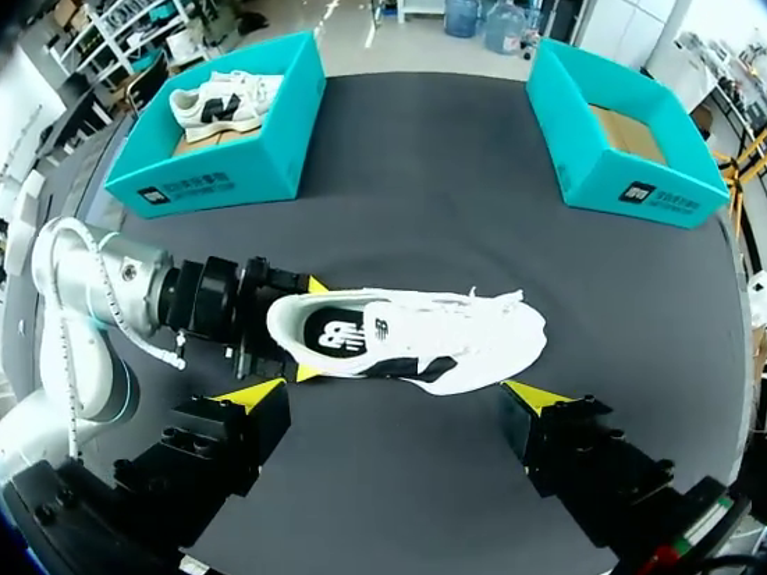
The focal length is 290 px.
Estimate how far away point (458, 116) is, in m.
0.45
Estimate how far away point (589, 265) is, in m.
0.36
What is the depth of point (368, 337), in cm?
26.1
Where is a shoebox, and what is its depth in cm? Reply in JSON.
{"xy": [603, 162], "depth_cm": 28.0}
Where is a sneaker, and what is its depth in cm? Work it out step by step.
Pixel: (446, 343)
Endpoints: (405, 379), (406, 291)
Size in the image = sqrt((406 - 405)^2 + (379 - 291)^2) = 88 px
Physical size: about 8.7 cm
Depth = focal length * physical size / size in the image = 290 * 8.7 / 88 = 28.7 cm
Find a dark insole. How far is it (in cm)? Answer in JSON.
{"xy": [334, 332], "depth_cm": 31.1}
